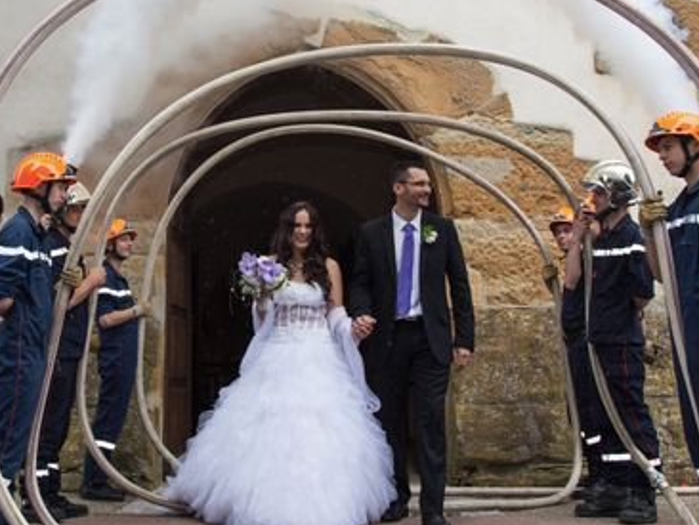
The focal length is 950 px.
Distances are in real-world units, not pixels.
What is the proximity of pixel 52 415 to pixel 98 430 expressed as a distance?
674mm

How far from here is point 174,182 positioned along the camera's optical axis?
7005 mm

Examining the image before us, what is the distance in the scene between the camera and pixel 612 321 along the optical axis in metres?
5.60

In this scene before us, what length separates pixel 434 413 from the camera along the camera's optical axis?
4.92 meters

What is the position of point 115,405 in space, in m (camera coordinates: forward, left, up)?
(6.14, 1.52, -0.93)

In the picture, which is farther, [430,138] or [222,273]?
[222,273]

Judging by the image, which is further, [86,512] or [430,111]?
[430,111]

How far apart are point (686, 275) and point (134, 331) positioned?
12.1 feet

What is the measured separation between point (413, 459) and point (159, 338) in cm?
285

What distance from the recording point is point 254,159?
33.5ft

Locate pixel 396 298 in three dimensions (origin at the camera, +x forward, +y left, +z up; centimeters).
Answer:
(523, -25, -20)

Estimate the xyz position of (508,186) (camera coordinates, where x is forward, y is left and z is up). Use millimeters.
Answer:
(6756, -1117, 541)

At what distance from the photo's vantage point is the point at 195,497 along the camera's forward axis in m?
5.43

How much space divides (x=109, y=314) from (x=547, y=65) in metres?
3.55

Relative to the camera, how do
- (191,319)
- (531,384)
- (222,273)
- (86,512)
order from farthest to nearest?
(222,273) → (191,319) → (531,384) → (86,512)

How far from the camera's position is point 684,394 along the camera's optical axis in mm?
4023

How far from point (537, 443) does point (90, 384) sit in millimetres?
3011

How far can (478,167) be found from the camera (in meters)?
6.73

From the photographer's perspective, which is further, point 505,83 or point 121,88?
point 505,83

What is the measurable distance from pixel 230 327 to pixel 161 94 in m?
4.70

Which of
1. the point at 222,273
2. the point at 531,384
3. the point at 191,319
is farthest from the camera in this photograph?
the point at 222,273

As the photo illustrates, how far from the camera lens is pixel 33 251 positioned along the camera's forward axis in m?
4.53

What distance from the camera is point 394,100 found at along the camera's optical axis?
6.78m
